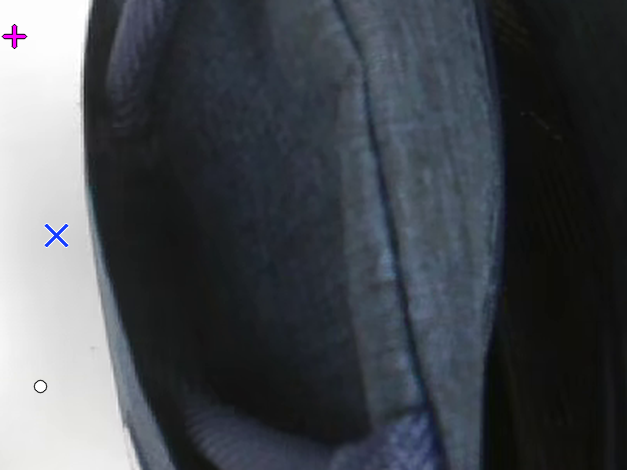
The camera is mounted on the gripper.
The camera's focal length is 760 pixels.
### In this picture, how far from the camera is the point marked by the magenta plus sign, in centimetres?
approximately 32.9 centimeters

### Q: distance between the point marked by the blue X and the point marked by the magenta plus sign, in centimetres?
approximately 8.5 centimeters

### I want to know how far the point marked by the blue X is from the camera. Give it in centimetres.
approximately 32.2 centimeters

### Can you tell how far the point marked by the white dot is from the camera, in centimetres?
approximately 31.7 centimeters

